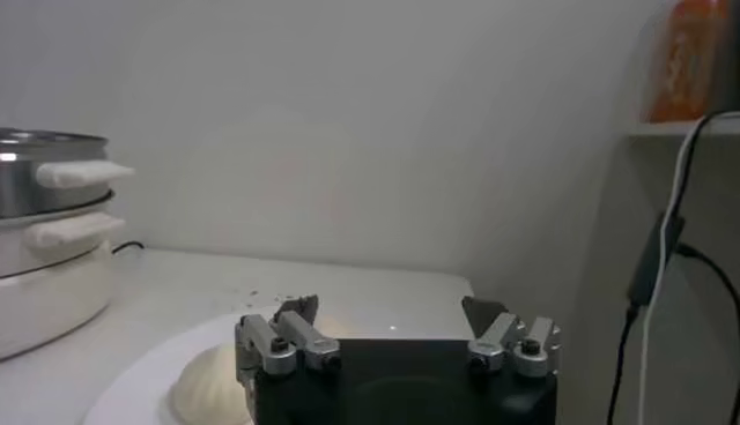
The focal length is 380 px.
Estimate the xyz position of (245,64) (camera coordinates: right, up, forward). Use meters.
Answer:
(-0.221, 0.262, 0.655)

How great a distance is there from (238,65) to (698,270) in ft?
2.699

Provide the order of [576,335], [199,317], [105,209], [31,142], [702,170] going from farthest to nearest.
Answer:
1. [576,335]
2. [702,170]
3. [199,317]
4. [105,209]
5. [31,142]

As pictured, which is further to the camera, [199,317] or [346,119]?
[346,119]

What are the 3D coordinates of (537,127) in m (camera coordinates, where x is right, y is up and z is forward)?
(0.268, 0.147, 0.630)

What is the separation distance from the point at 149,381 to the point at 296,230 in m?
0.390

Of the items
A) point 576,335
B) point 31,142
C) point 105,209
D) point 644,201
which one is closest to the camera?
point 31,142

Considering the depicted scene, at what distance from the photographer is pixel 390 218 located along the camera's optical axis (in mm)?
685

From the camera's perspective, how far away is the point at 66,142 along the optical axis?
389 mm

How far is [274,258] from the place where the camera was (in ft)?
2.411

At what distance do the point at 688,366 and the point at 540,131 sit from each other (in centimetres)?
45.0

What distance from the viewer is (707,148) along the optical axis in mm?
570

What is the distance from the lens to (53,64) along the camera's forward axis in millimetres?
700

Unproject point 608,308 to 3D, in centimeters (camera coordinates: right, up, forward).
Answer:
(41.6, -16.3, 67.6)

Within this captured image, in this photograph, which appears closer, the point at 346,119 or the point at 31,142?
the point at 31,142

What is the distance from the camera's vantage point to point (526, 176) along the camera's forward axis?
2.119ft

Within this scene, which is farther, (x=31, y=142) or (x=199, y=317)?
(x=199, y=317)

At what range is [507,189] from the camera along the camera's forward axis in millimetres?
654

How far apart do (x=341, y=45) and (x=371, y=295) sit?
41.4 cm

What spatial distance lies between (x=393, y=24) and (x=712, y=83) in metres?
0.467

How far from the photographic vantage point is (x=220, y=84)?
0.668 meters

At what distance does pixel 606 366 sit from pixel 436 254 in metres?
0.376

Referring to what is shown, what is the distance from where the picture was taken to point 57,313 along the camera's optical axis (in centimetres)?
41.0
